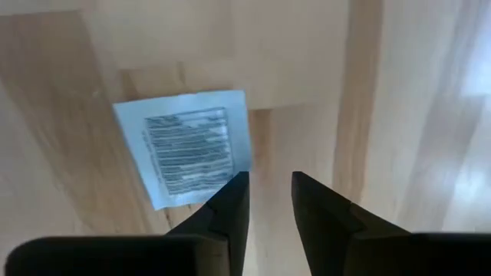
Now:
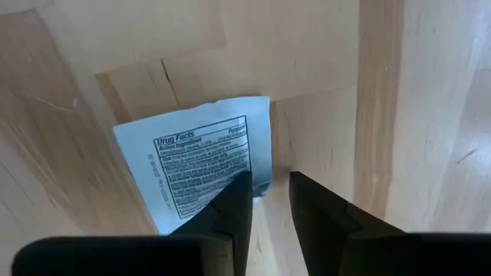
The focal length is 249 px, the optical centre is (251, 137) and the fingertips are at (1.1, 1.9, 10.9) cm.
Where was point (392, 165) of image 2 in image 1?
[365, 173]
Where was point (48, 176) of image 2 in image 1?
[58, 158]
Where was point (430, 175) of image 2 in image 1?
[395, 185]
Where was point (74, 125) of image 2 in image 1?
[91, 112]
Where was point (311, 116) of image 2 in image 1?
[296, 124]
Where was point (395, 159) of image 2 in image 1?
[367, 168]
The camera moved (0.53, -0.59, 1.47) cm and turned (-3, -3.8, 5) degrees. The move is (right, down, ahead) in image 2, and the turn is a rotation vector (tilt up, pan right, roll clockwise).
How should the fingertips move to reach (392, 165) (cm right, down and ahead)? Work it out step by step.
In image 1: (365, 173)
Lens distortion: small
Corrected for the turn = (365, 173) rotated by (3, 3.8, -5) degrees = (387, 150)
Shift in y = 150 - 165 = -15 px
Pixels from centre = 150 - 137 = 13 px
Depth = (focal length * move down - pixels from centre * move ahead) / shift = (249 * (-0.59) - 13 * 1.47) / (-15) = (-146.91 - 19.11) / (-15) = -166.02 / (-15) = 11.1 cm
Right of the camera = (x - centre x) * depth / focal length = (392 - 251) * 11.1 / 249 = 6.3 cm
Down from the camera = (y - centre y) * depth / focal length = (165 - 137) * 11.1 / 249 = 1.2 cm
Offset = (right, down, depth) - fingertips = (6.3, 1.2, 11.1) - (1.1, 1.9, 10.9) = (5.2, -0.7, 0.2) cm
Would closing now pinch that exact spot? no
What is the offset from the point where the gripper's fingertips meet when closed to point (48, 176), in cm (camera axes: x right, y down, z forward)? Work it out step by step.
In image 1: (58, 158)
Lens distortion: small
Corrected for the turn = (58, 158) rotated by (3, 3.8, -5) degrees = (86, 159)
Shift in x = 86 - 48 = 38 px
Pixels from centre = 86 - 251 = -165 px
Depth = (focal length * move right - pixels from centre * move ahead) / shift = (249 * 0.53 - (-165) * 1.47) / 38 = (131.97 - (-242.55)) / 38 = 374.52 / 38 = 9.9 cm
Right of the camera = (x - centre x) * depth / focal length = (48 - 251) * 9.9 / 249 = -8.1 cm
Down from the camera = (y - centre y) * depth / focal length = (176 - 137) * 9.9 / 249 = 1.6 cm
Offset = (right, down, depth) - fingertips = (-8.1, 1.6, 9.9) - (1.1, 1.9, 10.9) = (-9.2, -0.3, -1.0) cm
Would closing now pinch that exact spot? no
